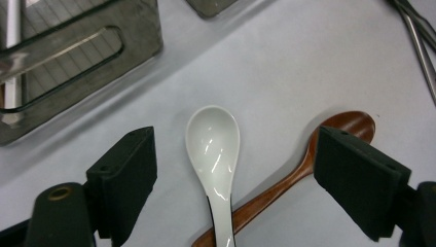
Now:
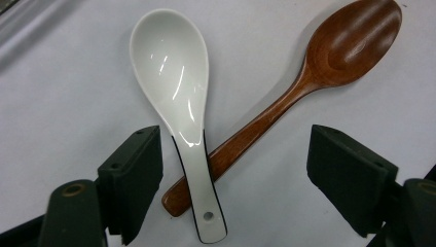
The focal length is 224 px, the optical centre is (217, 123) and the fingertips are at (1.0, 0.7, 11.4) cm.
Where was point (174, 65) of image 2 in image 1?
[215, 147]
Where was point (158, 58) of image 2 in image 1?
[206, 141]
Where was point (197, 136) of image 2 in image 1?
[226, 195]
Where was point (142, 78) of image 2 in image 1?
[192, 154]
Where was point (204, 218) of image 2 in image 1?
out of view
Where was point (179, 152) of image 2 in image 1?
[210, 206]
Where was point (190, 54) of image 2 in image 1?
[227, 139]
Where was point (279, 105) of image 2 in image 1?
[287, 181]
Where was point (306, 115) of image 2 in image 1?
[306, 190]
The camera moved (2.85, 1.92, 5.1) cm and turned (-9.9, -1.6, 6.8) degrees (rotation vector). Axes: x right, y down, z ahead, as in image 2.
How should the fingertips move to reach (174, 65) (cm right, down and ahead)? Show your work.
In image 1: (215, 147)
Lens distortion: small
Without the rotation = (215, 147) rotated by (9.9, 1.6, -6.8) degrees = (222, 108)
Disparity in x = 222 − 174 = 48 px
Pixels from centre = 222 − 217 = 5 px
Depth = (focal length × move right − pixels from centre × move ahead) ÷ disparity = (224 × 2.85 − 5 × 5.1) ÷ 48 = (638.4 − 25.5) ÷ 48 = 612.9 ÷ 48 = 12.8 cm
Right of the camera = (x − centre x) × depth ÷ focal length = (174 − 217) × 12.8 ÷ 224 = -2.5 cm
Down from the camera = (y − centre y) × depth ÷ focal length = (65 − 123) × 12.8 ÷ 224 = -3.3 cm
From the fingertips = (right, down, depth) − fingertips = (-2.5, -3.3, 12.8) − (1.0, 0.7, 11.4) = (-3.5, -4.0, 1.4) cm
Between the fingers? no
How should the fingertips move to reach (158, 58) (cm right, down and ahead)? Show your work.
In image 1: (206, 141)
Lens distortion: small
Without the rotation = (206, 141) rotated by (9.9, 1.6, -6.8) degrees = (212, 103)
Disparity in x = 212 − 158 = 54 px
Pixels from centre = 212 − 217 = -5 px
Depth = (focal length × move right − pixels from centre × move ahead) ÷ disparity = (224 × 2.85 − (-5) × 5.1) ÷ 54 = (638.4 − (-25.5)) ÷ 54 = 663.9 ÷ 54 = 12.3 cm
Right of the camera = (x − centre x) × depth ÷ focal length = (158 − 217) × 12.3 ÷ 224 = -3.2 cm
Down from the camera = (y − centre y) × depth ÷ focal length = (58 − 123) × 12.3 ÷ 224 = -3.6 cm
From the fingertips = (right, down, depth) − fingertips = (-3.2, -3.6, 12.3) − (1.0, 0.7, 11.4) = (-4.2, -4.3, 0.9) cm
Between the fingers? no
